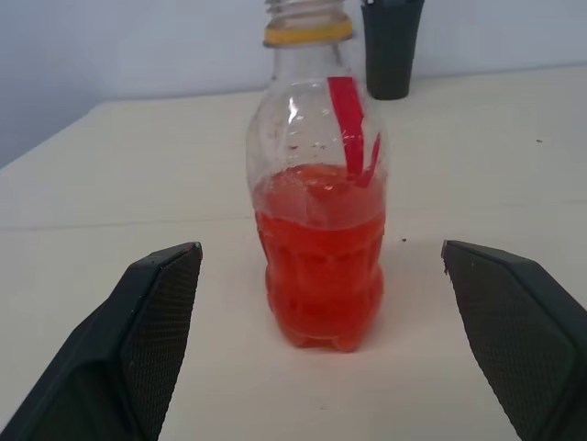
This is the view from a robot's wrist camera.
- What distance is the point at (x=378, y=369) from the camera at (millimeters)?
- That's 175 millimeters.
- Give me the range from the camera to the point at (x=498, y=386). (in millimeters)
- 75 millimeters.
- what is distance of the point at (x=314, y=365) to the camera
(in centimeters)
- About 18.1 centimeters from the camera.
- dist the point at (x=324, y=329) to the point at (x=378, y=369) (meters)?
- Close to 0.034 meters.
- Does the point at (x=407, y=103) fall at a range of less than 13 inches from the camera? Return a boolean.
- false
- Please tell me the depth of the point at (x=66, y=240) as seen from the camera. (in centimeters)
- Maybe 29.4 centimeters.
